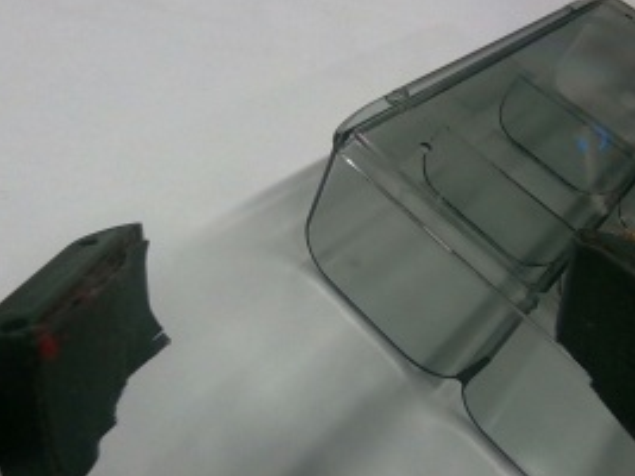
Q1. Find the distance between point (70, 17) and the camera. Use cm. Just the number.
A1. 19.9

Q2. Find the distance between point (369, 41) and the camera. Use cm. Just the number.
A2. 24.5

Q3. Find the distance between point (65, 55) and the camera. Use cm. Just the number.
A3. 18.6

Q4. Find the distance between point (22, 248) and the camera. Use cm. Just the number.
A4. 13.8

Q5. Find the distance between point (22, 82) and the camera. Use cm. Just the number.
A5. 17.3

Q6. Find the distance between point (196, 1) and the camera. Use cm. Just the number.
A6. 22.8

